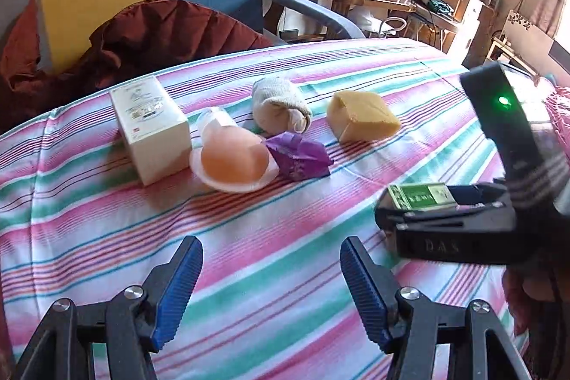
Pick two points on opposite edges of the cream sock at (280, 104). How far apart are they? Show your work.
True span ≈ 5.3 cm
Edge pixels: (252, 107), (306, 103)
Span in pixels = sqrt((306 - 252)^2 + (107 - 103)^2) = 54 px
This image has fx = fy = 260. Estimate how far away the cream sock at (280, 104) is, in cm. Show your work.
Depth = focal length * true span / span in pixels = 260 * 5.3 / 54 = 25.5 cm
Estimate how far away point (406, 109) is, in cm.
33.9
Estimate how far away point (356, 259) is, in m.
0.095
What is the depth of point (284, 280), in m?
0.172
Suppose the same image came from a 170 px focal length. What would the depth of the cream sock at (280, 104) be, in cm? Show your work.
Depth = focal length * true span / span in pixels = 170 * 5.3 / 54 = 16.7 cm
